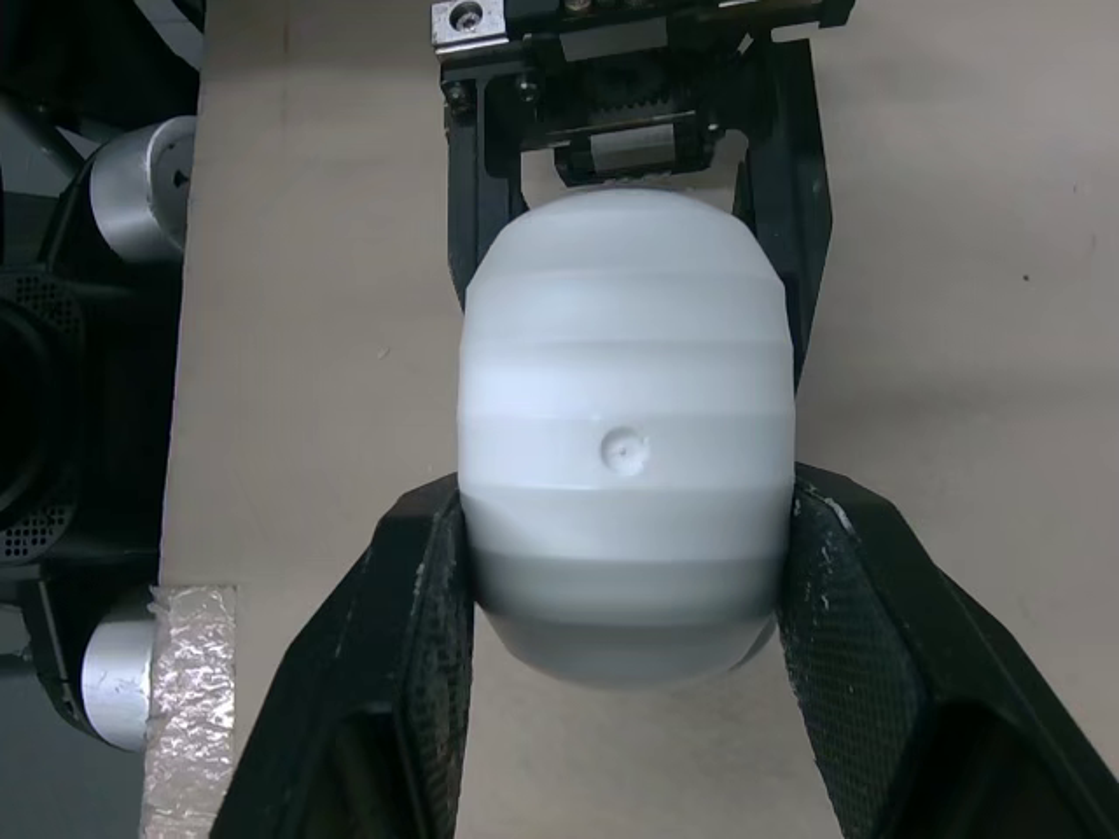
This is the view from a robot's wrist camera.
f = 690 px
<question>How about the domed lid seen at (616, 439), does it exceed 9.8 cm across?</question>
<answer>Nope</answer>
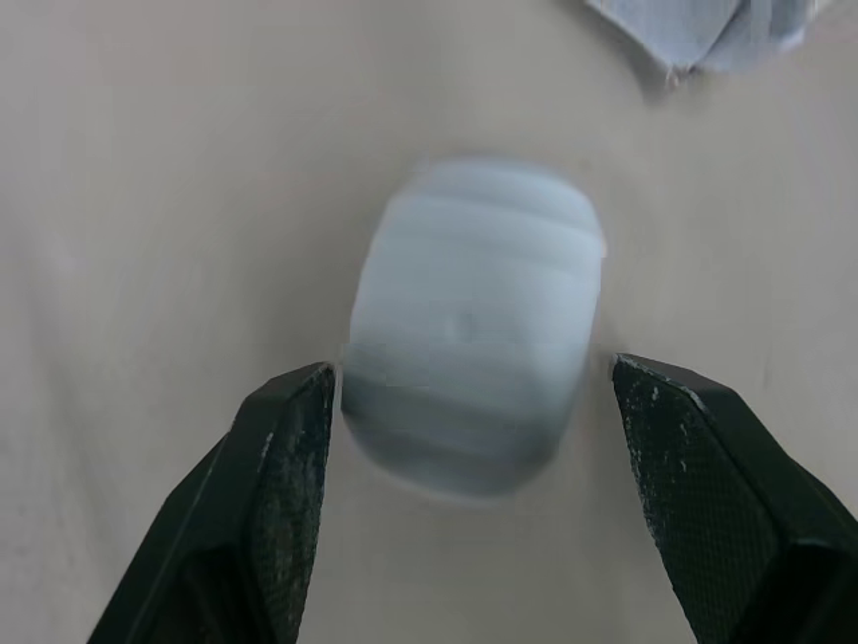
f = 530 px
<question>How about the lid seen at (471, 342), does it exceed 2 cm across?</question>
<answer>Yep</answer>
